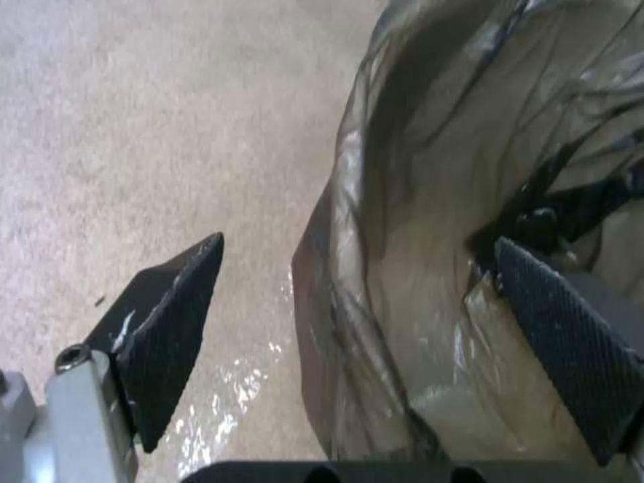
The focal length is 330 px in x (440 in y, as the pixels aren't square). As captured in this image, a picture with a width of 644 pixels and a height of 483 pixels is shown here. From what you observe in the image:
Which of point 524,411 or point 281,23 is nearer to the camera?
point 524,411

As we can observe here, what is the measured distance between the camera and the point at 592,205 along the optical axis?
0.803 feet

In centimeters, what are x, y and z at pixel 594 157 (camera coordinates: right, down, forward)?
(18.7, -4.7, 22.8)

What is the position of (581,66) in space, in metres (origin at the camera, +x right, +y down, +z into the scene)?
(0.156, -0.083, 0.200)

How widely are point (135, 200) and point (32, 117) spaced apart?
16.4cm

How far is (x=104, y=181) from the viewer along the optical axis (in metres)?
0.390

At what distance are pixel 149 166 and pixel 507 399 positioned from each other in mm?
437

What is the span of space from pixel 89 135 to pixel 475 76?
0.437 meters

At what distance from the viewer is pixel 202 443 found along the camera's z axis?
31.0cm

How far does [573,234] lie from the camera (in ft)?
0.859

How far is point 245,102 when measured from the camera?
453 mm

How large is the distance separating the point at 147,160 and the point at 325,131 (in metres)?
0.229

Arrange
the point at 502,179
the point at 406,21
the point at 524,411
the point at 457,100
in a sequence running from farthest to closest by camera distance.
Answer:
1. the point at 524,411
2. the point at 502,179
3. the point at 457,100
4. the point at 406,21

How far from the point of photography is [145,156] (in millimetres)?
408

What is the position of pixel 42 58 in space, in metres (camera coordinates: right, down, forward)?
(-0.377, -0.192, 0.438)

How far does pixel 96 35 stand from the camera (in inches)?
18.18

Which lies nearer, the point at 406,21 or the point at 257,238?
the point at 406,21

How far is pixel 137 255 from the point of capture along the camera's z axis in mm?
365

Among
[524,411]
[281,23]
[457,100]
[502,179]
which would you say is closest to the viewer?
[457,100]

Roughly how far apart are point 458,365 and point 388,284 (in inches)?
3.91

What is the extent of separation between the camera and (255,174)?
0.417 m

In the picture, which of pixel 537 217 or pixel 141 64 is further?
pixel 141 64

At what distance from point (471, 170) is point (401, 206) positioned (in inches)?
2.36
